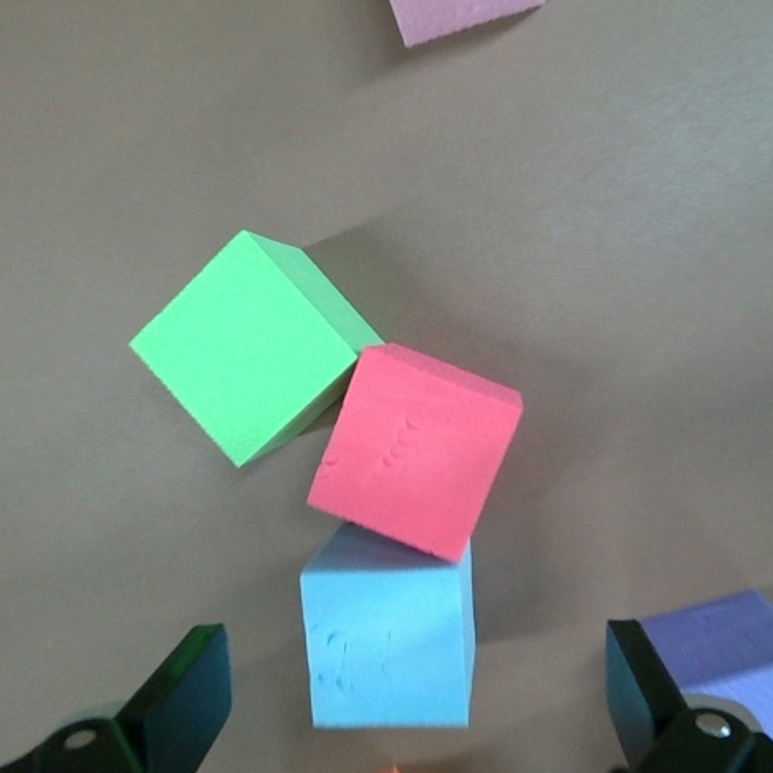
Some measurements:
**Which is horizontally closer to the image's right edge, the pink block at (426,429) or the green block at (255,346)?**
the pink block

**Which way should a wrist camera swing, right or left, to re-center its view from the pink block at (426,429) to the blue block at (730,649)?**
right

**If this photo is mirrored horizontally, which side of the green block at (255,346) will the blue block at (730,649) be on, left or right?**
left

